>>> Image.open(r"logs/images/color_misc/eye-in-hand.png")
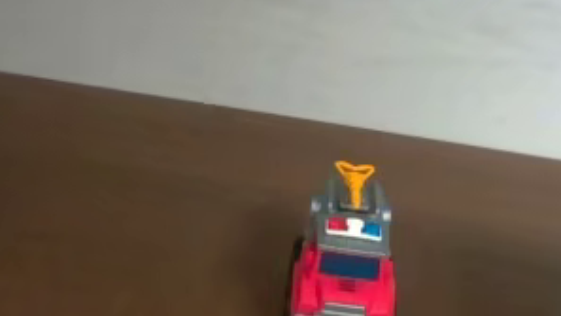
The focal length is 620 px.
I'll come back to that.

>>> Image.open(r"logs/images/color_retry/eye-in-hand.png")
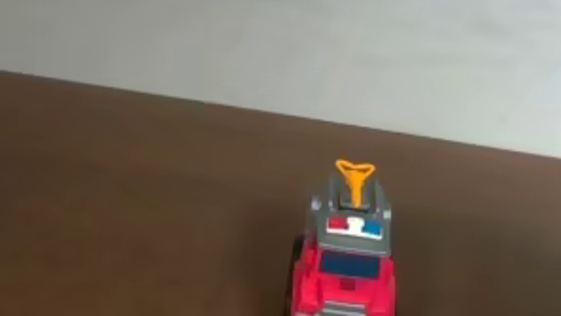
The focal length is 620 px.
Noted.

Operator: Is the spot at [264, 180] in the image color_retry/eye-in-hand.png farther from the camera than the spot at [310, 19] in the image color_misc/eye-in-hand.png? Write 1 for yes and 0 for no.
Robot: 0
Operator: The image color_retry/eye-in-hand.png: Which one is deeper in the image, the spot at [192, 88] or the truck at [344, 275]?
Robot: The spot at [192, 88].
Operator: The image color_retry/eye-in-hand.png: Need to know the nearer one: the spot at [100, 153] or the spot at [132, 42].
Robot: The spot at [100, 153].
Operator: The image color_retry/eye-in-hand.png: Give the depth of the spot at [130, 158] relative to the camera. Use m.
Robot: Approximately 0.511 m.
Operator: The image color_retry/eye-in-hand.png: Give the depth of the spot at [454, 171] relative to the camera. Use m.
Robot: Approximately 0.548 m.
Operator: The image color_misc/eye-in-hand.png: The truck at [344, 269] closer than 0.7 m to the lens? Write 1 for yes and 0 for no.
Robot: 1
